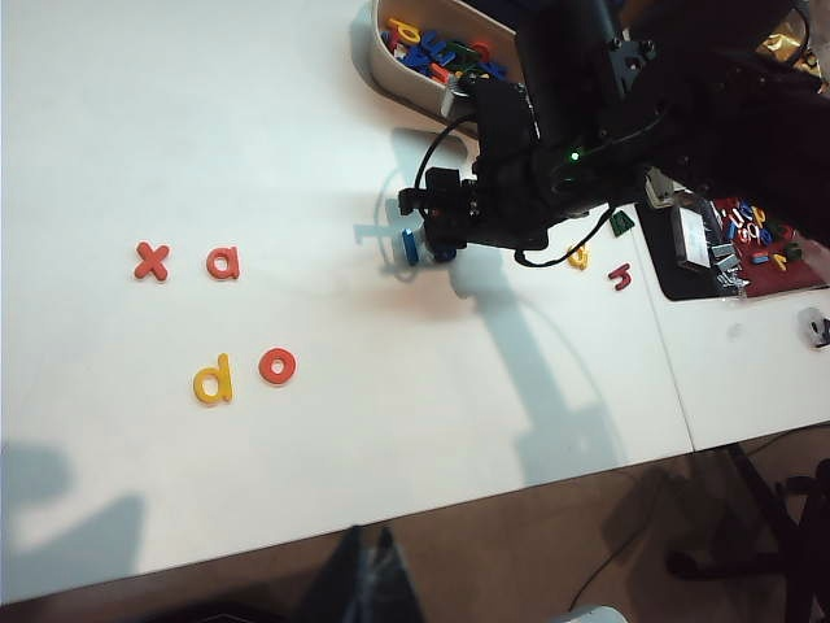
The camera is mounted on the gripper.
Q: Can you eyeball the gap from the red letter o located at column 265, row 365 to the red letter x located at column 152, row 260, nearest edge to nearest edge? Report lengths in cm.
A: 8.3
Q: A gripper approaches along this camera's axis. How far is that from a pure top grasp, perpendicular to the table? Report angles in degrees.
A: 33
